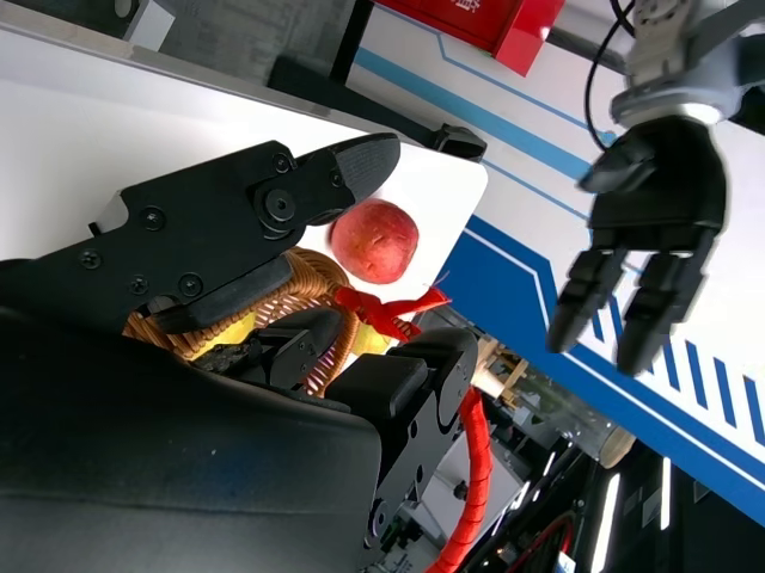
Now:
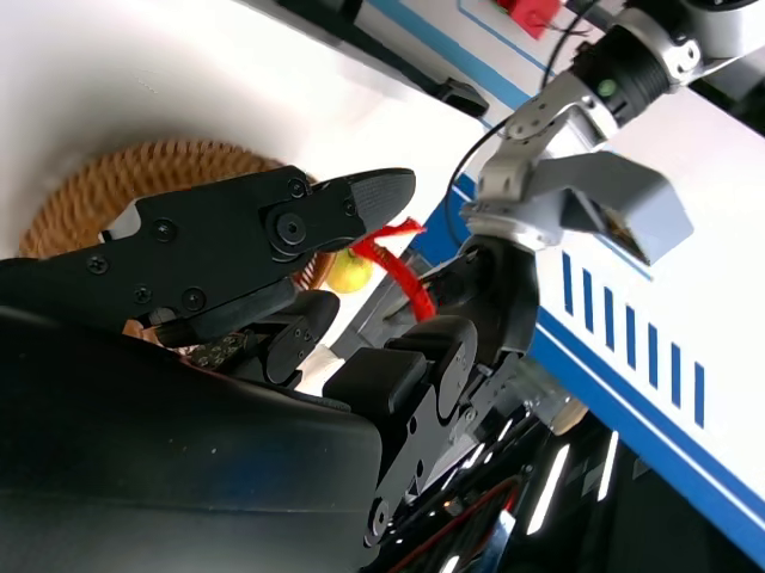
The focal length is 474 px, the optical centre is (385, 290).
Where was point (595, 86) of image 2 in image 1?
moved
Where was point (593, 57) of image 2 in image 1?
moved
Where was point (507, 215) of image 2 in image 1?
moved
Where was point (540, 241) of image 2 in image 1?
moved
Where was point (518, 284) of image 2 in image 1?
moved
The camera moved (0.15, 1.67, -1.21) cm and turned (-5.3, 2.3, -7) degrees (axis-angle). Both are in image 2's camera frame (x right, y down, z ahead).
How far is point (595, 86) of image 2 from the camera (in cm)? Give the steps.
In image 1: it moved, so can't triangulate
Estimated depth ≈ 32.7 cm
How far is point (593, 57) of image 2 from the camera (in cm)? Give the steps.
In image 1: it moved, so can't triangulate
Estimated depth ≈ 33.0 cm
